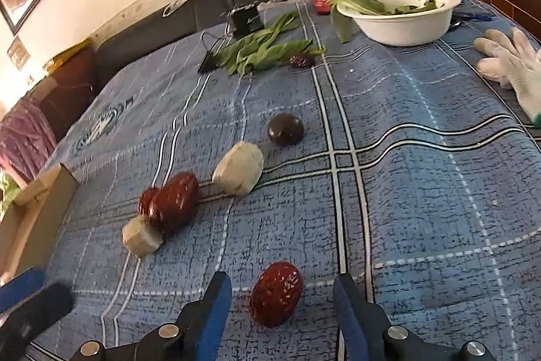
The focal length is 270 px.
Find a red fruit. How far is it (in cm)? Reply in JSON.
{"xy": [275, 295], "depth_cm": 12.0}
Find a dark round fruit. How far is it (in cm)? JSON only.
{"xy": [285, 130], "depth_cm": 19.3}
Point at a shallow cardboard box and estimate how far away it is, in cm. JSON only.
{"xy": [47, 207], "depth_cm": 23.5}
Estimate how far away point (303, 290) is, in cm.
13.1
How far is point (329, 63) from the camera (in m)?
0.258
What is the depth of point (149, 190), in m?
0.200
